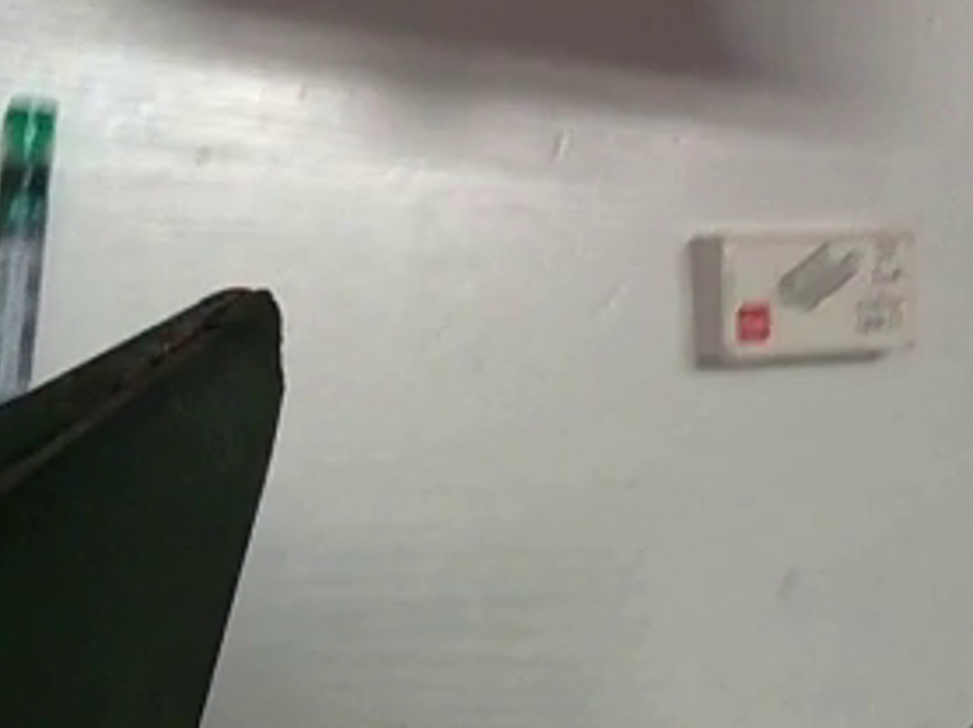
1. Estimate the distance between the camera and the small white staple box at pixel 775,295. I need it in centimeters. Leave out the unit.
33.0
2. Estimate the distance between the camera and the green marker at pixel 26,131. I need it in centimeters. Leave out the unit.
27.9
3. Measure longest side of the small white staple box at pixel 775,295. I need it in centimeters. Leave out the unit.
5.6
4. Teleop here, how wide is the small white staple box at pixel 775,295 so I can set the jaws (centimeters)? Leave out the unit.
3.0
